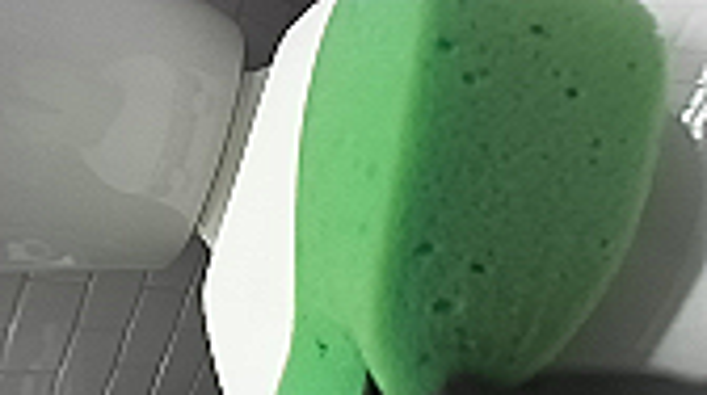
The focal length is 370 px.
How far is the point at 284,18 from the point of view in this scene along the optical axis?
2.049 feet

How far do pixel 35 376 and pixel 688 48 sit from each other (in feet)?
2.71

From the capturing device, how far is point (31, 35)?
1.032 ft

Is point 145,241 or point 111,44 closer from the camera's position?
point 111,44

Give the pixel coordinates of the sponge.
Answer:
(473, 191)

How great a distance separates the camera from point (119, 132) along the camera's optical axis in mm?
370

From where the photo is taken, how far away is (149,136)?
0.39m

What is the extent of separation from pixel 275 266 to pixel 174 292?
0.50 m

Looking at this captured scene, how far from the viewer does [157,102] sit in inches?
15.10

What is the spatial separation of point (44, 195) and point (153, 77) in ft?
0.51

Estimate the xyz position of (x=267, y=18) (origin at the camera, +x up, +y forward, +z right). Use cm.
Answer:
(30.3, 60.8, -12.7)

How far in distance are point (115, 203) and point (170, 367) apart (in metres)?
0.47

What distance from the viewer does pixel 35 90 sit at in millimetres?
323

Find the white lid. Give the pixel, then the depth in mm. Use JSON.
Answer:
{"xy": [254, 283], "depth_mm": 277}

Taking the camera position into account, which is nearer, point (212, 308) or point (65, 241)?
point (212, 308)

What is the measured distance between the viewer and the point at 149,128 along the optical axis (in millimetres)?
385

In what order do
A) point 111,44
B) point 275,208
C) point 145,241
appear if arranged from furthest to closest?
point 145,241 > point 111,44 > point 275,208

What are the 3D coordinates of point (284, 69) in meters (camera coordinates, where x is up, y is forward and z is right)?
(0.111, 0.310, -0.050)

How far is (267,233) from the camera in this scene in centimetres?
27.9
